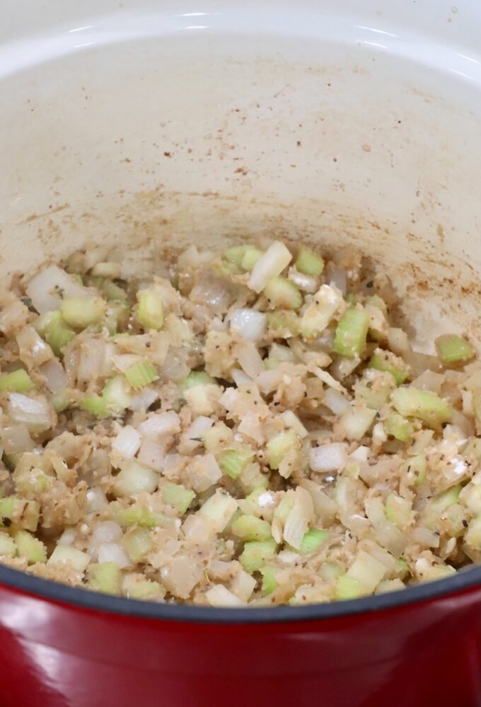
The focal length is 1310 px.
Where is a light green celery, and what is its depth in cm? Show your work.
Location: (421, 405)
Edges: (391, 395), (450, 416)
Span in the image = √((450 - 391)² + (416 - 395)²) = 63 px
Physical span ≈ 1.9 cm
Distance from the camera = focal length × physical span / span in the image = 1310 × 1.9 / 63 = 39.5 cm
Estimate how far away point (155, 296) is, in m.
0.410
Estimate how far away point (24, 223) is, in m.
0.402
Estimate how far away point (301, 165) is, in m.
0.406
